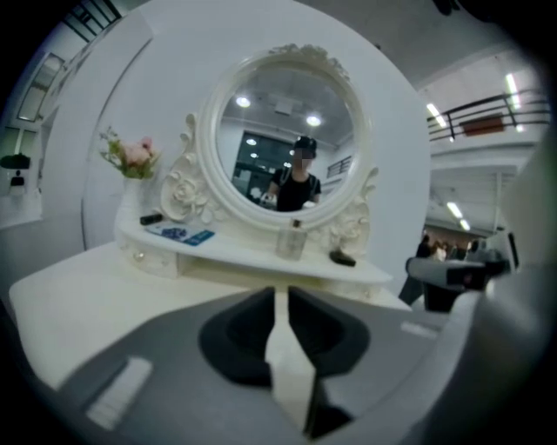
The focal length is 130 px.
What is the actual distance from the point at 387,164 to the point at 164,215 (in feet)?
2.68

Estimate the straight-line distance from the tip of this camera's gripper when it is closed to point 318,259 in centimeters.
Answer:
25.1

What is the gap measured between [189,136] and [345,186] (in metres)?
0.47

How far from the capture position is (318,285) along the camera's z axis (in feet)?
1.17

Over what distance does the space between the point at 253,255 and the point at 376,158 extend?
554mm

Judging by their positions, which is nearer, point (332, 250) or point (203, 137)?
point (203, 137)

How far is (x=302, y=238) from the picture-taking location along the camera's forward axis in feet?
0.95

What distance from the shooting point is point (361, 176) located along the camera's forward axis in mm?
351

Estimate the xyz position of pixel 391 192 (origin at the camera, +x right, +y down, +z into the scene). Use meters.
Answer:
(0.472, -0.127, 0.447)

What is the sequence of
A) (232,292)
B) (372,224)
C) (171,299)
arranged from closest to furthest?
1. (171,299)
2. (232,292)
3. (372,224)

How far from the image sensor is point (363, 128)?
33.8 cm

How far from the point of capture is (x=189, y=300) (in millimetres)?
199

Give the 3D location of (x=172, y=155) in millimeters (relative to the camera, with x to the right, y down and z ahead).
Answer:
(-306, -194, 291)

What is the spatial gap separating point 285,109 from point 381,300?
15.625 feet

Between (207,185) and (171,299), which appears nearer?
(171,299)

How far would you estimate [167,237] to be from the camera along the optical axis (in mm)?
228

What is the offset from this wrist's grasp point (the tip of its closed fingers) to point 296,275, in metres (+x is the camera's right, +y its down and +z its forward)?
(0.047, 0.117, 0.287)

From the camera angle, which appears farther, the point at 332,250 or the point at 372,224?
the point at 372,224

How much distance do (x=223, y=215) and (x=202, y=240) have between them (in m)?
0.09

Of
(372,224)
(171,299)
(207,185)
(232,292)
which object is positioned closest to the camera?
(171,299)

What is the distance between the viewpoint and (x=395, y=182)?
445 millimetres

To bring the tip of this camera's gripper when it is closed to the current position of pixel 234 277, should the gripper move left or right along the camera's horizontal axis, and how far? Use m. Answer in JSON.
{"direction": "left", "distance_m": 0.124}

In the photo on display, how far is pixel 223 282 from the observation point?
283mm

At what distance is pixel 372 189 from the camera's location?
36.9 cm

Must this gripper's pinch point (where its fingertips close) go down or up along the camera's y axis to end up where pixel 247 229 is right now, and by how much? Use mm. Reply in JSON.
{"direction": "up", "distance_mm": 36}

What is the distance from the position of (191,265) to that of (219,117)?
42.4 cm

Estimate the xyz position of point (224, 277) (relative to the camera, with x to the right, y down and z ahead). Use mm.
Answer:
(-137, 141, 305)
